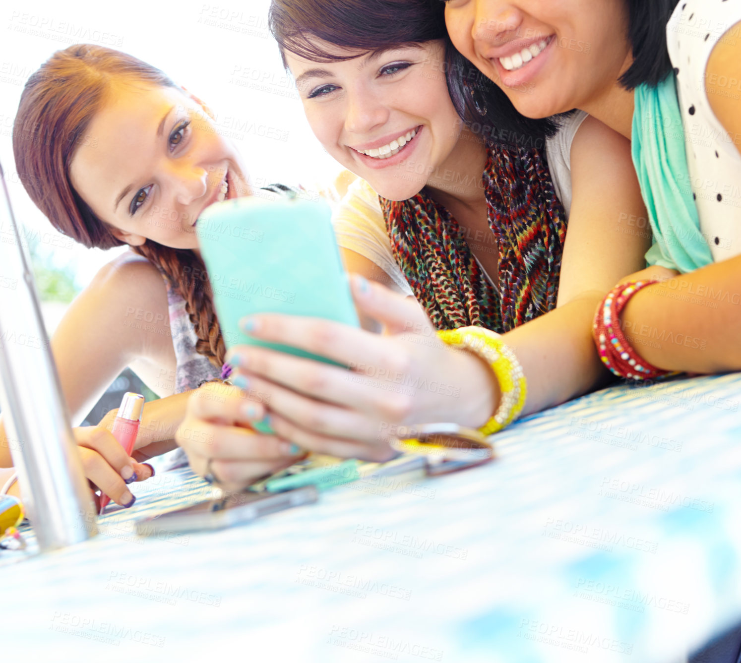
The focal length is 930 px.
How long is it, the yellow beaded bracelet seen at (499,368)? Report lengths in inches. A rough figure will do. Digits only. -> 3
